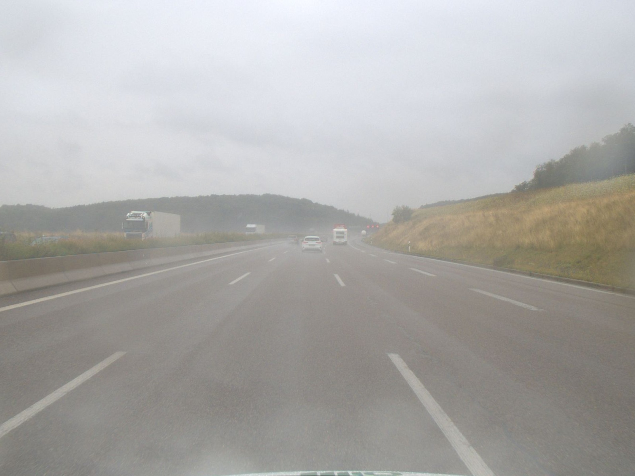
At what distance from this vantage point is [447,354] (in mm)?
8566

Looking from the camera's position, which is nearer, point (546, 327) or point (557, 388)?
point (557, 388)

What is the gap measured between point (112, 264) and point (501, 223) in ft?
120

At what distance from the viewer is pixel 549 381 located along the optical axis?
23.0 ft

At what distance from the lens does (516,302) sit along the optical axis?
15.2 m

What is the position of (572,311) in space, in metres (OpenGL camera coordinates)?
(5.34, -1.47, -13.41)

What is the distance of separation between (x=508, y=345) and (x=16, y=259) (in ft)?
42.7

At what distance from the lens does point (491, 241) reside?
4837 centimetres

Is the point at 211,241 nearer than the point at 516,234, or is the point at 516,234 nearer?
the point at 516,234

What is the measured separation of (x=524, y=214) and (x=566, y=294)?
32.2 metres

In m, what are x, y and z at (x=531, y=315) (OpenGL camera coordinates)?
(4.28, -1.49, -12.82)

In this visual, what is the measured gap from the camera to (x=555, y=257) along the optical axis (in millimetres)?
34073

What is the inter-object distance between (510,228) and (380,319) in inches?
1517

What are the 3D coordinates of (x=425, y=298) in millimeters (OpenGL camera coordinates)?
(2699, -1442, -15977)

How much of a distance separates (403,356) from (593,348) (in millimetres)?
2888

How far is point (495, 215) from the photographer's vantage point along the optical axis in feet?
180

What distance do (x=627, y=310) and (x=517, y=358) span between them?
21.8ft

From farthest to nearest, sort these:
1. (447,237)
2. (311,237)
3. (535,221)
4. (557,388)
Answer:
(447,237)
(311,237)
(535,221)
(557,388)

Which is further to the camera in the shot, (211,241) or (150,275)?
(211,241)

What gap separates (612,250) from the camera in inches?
1170

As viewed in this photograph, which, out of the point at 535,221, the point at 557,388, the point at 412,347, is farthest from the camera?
the point at 535,221

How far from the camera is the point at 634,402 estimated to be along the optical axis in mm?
6127

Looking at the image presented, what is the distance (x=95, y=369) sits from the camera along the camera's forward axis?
7.61 metres
